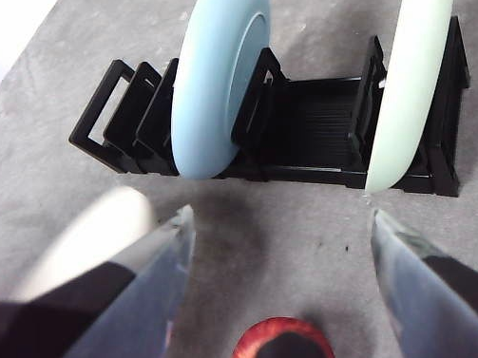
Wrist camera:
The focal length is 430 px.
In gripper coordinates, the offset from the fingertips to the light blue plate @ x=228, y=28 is 3.9 cm left, 3.5 cm up and 20.0 cm forward.
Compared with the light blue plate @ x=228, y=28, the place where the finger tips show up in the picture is lower.
